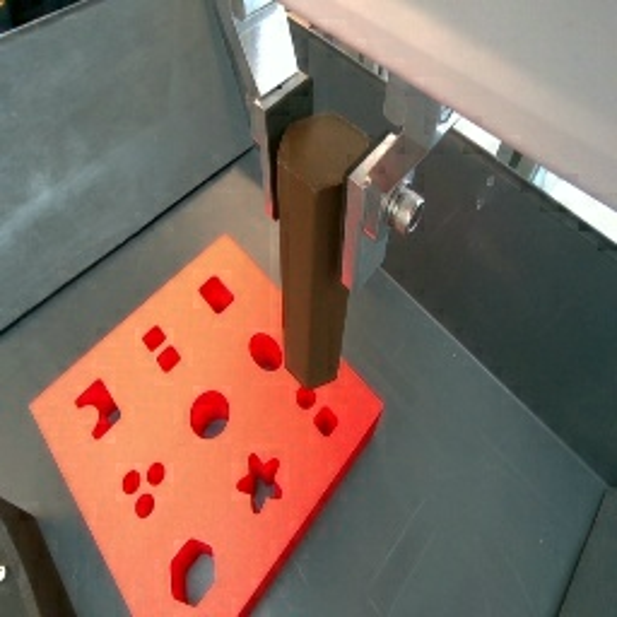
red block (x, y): (143, 471)
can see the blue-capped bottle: NO.
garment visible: NO.
